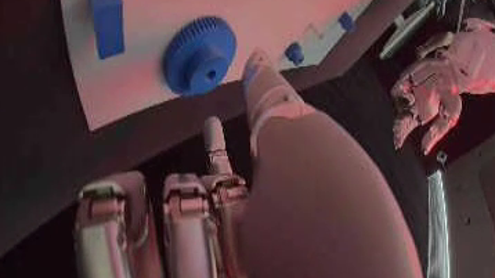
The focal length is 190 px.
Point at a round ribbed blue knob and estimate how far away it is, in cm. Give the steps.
Position in the image: (202, 51)
Edge pixels: (179, 95), (218, 18)
Size in pixels = √((218 − 179)² + (95 − 18)²) = 86 px
Physical size ≈ 5.6 cm
Depth = focal length × physical size ÷ size in pixels = 190 × 5.6 ÷ 86 = 12.4 cm
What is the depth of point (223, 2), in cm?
11.4
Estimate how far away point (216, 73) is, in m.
0.14
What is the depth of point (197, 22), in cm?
11.1
